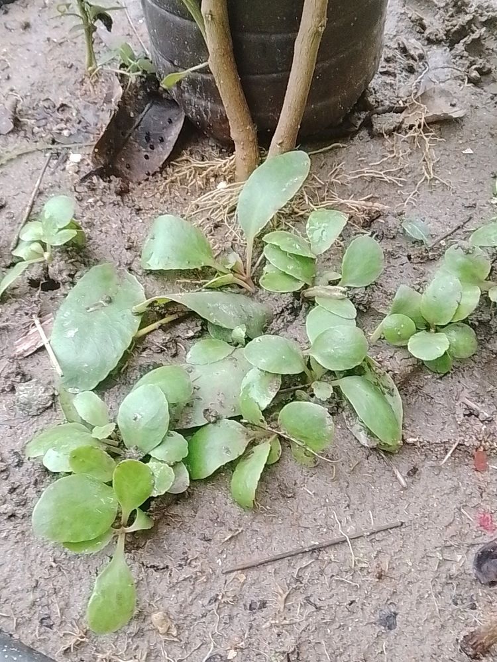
Is the green succulent leaf seen at column 95, row 325 out past 0.4 m from the camera? Answer in JSON. Answer: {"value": true}
Does the surface at column 256, row 109 or the surface at column 303, row 384 sit farther from the camera? Answer in JSON. Answer: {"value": "surface at column 256, row 109"}
Does the wooden stick seen at column 311, row 548 lie beyond 0.3 m of the camera? Answer in JSON. Answer: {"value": true}
Hey, which is nearer the camera, the surface at column 421, row 255 or the surface at column 496, row 467? Answer in JSON. Answer: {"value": "surface at column 496, row 467"}
